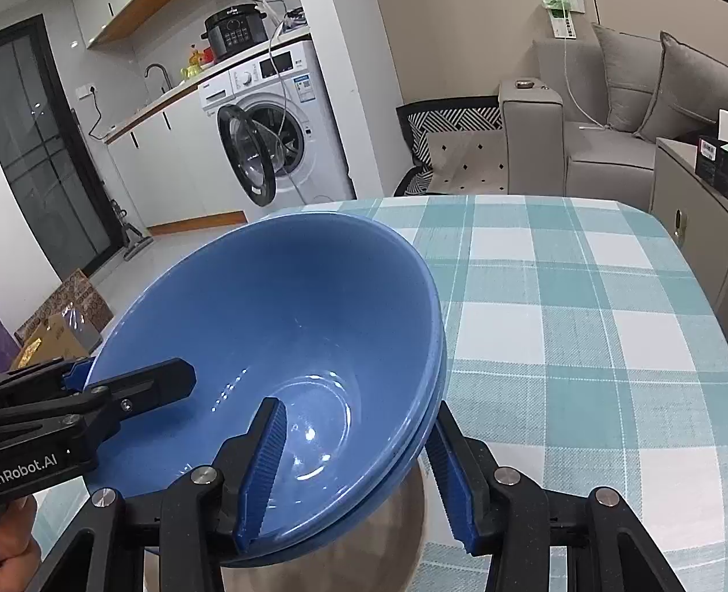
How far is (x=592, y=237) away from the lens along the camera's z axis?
14.64 inches

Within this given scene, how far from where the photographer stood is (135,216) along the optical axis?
7.297 ft

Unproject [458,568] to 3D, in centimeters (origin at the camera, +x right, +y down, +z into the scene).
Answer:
(5.6, 15.4, 15.1)

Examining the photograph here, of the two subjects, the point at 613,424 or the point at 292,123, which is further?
the point at 292,123

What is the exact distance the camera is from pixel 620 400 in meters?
0.205

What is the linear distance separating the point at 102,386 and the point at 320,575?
0.152m

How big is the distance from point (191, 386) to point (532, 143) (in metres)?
1.039

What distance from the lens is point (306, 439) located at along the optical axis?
0.167 m

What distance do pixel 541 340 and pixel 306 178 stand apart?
1385 mm

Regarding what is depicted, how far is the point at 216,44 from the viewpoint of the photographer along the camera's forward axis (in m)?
1.225

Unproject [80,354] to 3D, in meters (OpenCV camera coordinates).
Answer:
(-1.159, 0.216, 1.080)

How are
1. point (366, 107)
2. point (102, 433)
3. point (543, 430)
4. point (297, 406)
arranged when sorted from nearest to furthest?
point (102, 433) < point (297, 406) < point (543, 430) < point (366, 107)

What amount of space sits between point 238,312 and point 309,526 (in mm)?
149

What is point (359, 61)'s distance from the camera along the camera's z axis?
118.5 centimetres

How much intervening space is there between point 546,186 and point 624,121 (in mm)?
609

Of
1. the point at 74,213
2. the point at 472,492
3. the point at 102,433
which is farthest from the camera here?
the point at 74,213

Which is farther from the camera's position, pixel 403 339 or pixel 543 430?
pixel 543 430

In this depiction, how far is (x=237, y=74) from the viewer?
48.18 inches

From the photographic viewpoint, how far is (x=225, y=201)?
188.8 centimetres

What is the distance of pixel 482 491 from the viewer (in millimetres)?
70

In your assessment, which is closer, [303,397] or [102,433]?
[102,433]

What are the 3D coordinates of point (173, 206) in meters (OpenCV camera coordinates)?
(-1.269, -0.622, 2.074)

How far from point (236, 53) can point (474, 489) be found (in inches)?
69.21
